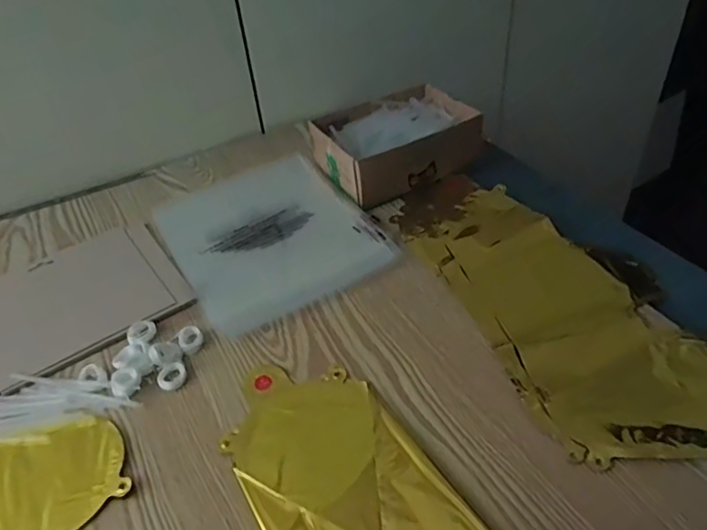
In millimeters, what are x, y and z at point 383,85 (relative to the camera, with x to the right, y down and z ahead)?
(48, -293, 931)

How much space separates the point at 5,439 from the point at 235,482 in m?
0.206

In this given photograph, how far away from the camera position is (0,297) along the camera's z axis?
2.034ft

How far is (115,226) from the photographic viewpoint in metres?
0.709

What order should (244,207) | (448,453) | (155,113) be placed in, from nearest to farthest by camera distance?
(448,453)
(244,207)
(155,113)

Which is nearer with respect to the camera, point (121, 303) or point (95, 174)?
point (121, 303)

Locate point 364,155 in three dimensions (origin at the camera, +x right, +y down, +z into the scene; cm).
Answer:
(1.4, -13.5, 70.5)

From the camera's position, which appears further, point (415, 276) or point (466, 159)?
point (466, 159)

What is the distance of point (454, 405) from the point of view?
1.585 ft

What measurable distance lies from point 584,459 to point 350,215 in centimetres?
35.6

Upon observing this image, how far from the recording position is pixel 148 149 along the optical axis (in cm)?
78.2

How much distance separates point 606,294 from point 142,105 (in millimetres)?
612

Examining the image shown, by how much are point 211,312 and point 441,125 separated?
37.0cm

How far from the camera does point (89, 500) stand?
43.6 centimetres

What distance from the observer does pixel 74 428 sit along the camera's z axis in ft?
1.593

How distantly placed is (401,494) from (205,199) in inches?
17.06

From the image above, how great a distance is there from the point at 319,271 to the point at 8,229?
0.408 meters

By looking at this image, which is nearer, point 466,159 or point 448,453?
point 448,453

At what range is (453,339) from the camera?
53.3cm

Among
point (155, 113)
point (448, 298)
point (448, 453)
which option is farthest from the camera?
point (155, 113)

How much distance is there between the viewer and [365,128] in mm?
718

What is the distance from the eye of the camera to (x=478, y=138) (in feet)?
2.337

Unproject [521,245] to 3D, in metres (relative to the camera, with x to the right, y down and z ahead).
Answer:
(0.176, -0.021, 0.600)
